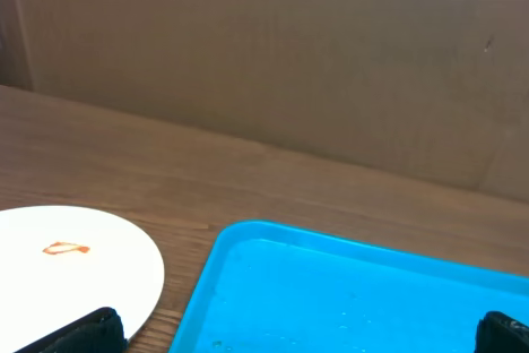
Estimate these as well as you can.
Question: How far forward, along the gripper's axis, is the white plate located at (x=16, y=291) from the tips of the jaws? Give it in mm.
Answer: 141 millimeters

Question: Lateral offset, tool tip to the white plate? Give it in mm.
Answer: 211 millimeters left

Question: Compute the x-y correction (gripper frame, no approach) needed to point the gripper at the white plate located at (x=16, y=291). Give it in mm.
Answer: 211 millimeters left / 110 millimeters down

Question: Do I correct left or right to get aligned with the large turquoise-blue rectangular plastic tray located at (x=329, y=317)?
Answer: right

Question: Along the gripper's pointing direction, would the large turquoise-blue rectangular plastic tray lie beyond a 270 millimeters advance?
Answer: no

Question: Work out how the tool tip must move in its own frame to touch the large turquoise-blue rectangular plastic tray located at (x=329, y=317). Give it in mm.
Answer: 26 millimeters right / 161 millimeters down / 170 millimeters forward

